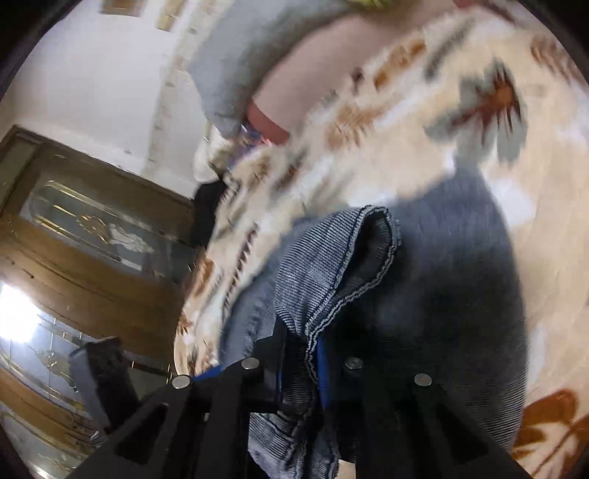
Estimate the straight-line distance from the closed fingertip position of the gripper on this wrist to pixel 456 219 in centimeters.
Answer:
12.8

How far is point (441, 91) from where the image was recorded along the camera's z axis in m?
0.165

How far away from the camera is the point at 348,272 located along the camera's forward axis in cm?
11.0

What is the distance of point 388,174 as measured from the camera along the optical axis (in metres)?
0.208

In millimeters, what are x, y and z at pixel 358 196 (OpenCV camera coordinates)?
(66, -69, 237)

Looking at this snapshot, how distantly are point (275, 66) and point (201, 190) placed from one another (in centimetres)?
60.6

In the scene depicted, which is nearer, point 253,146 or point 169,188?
point 253,146

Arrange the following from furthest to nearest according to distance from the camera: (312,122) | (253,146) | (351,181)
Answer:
(253,146)
(312,122)
(351,181)

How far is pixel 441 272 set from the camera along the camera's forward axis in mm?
126

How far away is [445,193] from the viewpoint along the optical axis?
144 mm

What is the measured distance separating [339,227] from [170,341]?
1.369m

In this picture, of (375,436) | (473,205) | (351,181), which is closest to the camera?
(375,436)

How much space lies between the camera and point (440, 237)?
13.6 centimetres

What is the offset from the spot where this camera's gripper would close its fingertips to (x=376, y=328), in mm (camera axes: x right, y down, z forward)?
(52, 11, 15)

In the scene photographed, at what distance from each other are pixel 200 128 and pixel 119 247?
0.797m

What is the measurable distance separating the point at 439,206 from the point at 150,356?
1453 mm

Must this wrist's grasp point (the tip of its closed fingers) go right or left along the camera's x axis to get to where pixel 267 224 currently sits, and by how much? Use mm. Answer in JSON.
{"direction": "left", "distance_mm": 60}

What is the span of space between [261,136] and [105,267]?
1084 millimetres

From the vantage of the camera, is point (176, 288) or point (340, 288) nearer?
point (340, 288)

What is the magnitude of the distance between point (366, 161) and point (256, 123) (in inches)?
20.94

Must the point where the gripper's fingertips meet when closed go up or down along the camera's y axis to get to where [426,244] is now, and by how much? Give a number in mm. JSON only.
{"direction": "up", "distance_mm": 48}

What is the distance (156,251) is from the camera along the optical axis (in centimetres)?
115.5

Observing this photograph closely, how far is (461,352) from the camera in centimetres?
9.5

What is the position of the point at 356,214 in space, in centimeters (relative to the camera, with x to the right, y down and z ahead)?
(2.9, -2.3, 11.0)

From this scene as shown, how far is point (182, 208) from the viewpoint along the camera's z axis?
4.278 ft

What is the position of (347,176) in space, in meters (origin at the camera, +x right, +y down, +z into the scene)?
(0.062, -0.106, 0.268)

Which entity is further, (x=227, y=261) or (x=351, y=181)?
(x=227, y=261)
